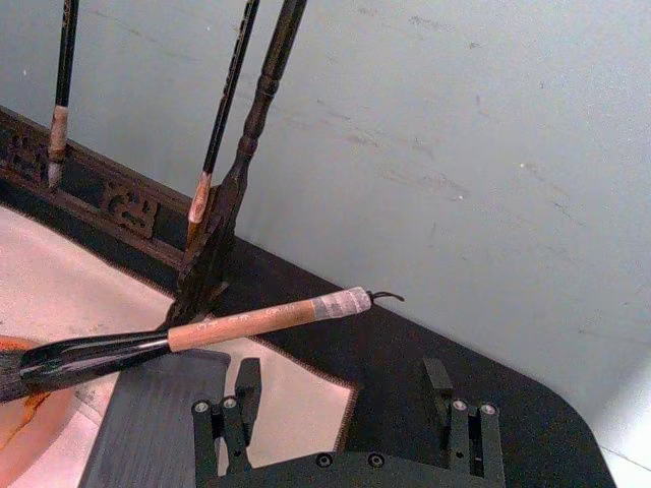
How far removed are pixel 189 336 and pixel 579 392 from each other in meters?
0.443

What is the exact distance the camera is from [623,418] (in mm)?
445

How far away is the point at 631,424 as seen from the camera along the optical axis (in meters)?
0.444

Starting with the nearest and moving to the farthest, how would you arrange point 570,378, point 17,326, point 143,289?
point 17,326, point 143,289, point 570,378

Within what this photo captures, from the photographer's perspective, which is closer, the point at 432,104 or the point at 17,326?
the point at 17,326

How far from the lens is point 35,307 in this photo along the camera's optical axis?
0.294 m

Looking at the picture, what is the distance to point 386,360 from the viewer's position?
1.264 feet

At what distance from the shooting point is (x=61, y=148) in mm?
294

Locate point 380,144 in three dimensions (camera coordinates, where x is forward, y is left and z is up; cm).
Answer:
(41.5, -6.0, 10.3)

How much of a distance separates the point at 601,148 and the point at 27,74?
0.657 m

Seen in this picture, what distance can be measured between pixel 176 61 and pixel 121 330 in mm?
304

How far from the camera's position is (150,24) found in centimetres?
43.7

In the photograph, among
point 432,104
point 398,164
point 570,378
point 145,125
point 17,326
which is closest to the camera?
point 17,326

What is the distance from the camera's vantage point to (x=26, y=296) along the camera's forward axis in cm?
30.0

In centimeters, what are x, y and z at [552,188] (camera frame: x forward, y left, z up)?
(38.4, -22.2, 5.4)

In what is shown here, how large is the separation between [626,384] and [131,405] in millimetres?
487

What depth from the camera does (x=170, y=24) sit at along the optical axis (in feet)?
1.414

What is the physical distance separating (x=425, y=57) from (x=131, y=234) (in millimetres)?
305

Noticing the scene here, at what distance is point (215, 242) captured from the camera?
289 mm

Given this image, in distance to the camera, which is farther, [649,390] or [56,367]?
[649,390]

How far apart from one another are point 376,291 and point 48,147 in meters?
0.348

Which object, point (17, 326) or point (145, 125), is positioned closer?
point (17, 326)

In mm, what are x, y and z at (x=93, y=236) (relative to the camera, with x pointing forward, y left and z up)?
(377, 218, 8)
